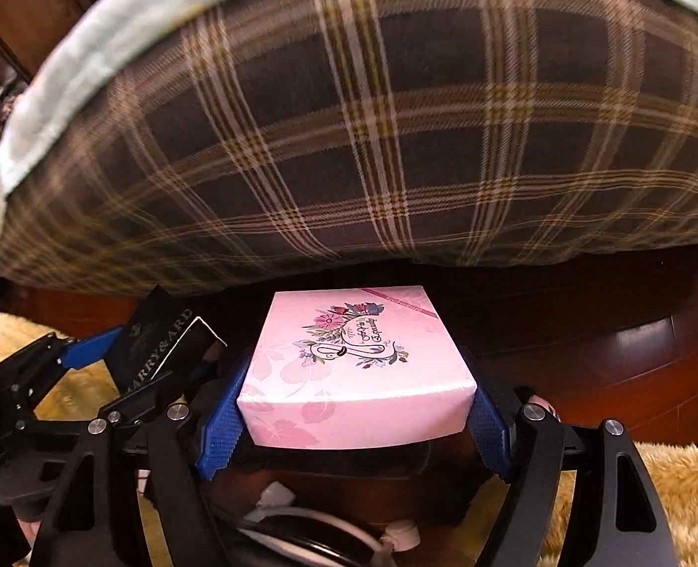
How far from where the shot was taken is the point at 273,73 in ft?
0.22

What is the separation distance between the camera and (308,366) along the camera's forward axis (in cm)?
9.5

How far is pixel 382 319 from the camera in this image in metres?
0.12

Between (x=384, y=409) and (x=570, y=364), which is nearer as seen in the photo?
(x=384, y=409)

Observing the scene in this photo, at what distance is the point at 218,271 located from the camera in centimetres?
20.4

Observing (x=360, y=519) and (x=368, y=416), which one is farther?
(x=360, y=519)

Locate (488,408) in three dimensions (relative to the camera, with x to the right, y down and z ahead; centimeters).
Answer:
(4.0, 3.6, 7.5)

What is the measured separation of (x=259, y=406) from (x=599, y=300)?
0.48 metres

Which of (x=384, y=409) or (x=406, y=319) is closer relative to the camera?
(x=384, y=409)

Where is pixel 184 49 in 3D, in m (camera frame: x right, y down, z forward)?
(-0.047, -0.066, 0.058)

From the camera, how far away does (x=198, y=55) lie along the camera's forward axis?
0.198 feet

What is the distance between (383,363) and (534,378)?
14.30 inches

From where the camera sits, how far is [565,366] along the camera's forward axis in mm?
337

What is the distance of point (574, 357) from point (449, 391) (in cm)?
39.0

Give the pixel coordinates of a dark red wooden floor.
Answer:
[627, 345]

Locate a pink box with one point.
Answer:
(349, 370)

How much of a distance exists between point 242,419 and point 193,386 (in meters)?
0.07

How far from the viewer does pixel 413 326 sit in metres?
0.11

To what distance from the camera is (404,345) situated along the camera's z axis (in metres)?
0.10
